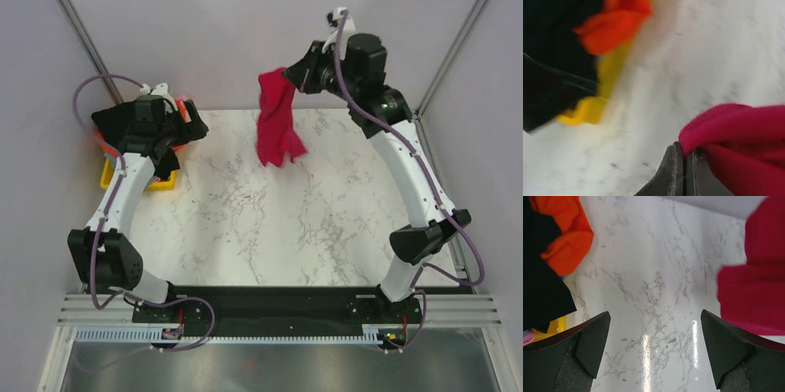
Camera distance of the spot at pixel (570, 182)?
approx. 647 mm
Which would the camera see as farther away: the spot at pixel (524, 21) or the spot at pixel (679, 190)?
the spot at pixel (524, 21)
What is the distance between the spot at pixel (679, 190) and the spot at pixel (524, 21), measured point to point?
approx. 557 mm
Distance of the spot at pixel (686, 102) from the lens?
approx. 566 mm
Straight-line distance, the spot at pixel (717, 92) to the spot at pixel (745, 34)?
approx. 102 mm
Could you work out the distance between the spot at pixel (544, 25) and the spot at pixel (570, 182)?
approx. 274 mm
